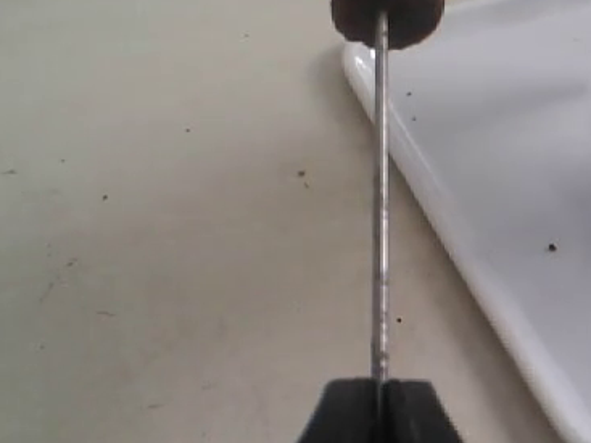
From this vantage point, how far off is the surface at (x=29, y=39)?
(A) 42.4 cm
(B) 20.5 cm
A
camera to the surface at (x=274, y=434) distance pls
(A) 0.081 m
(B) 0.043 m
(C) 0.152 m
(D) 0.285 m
D
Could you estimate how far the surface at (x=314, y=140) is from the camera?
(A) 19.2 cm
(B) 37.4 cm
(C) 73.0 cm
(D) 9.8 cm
B
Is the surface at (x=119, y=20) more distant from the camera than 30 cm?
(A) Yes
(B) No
A
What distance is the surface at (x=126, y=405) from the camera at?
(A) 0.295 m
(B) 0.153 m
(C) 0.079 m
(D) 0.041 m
A
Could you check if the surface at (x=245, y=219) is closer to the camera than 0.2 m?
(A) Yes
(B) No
B
